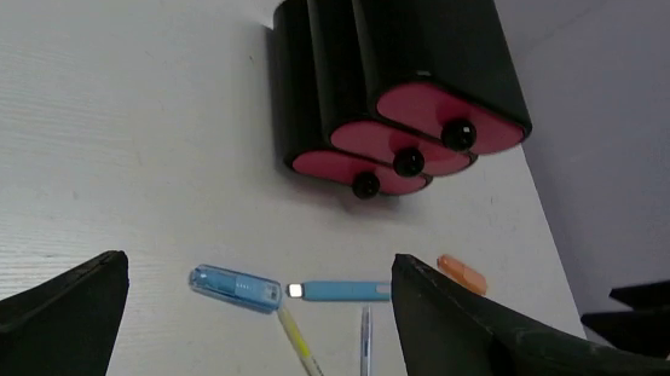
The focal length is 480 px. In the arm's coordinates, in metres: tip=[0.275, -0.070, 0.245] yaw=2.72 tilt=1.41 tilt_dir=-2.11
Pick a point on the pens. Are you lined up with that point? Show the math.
Pens: pixel (316, 375)
Going straight down, the gripper lands at: (66, 364)
Gap right in the image ≈ 0.213 m
Gap up in the image ≈ 0.011 m, ignoring height (the point only appears below the landing spot because of the viewpoint)
Image right, in the arm's axes = (cos(yaw), sin(yaw)) = (cos(2.72), sin(2.72)) = (-0.912, 0.409)
Image up, in the arm's axes = (-sin(yaw), cos(yaw)) = (-0.409, -0.912)
Move = gap right · image right + gap up · image up = 0.213 · (-0.912, 0.409) + 0.011 · (-0.409, -0.912) = (-0.199, 0.077) m
Target = tip + move = (0.275, -0.070) + (-0.199, 0.077) = (0.076, 0.007) m
Distance to move = √((-0.199)² + 0.077²) = 0.213 m
Lined up (within 0.02 m)? 0.213 ≥ 0.02, so no
